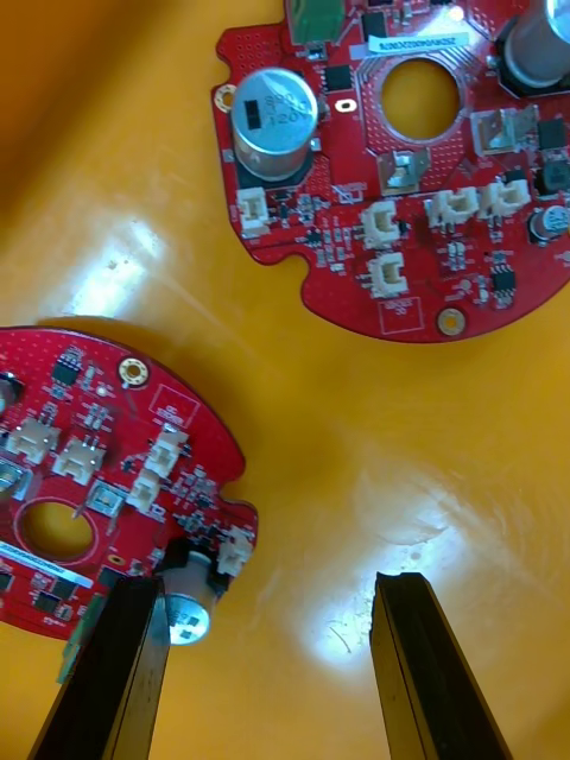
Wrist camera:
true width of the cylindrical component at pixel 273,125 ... 15 mm.
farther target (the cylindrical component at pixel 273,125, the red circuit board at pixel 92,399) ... The red circuit board.
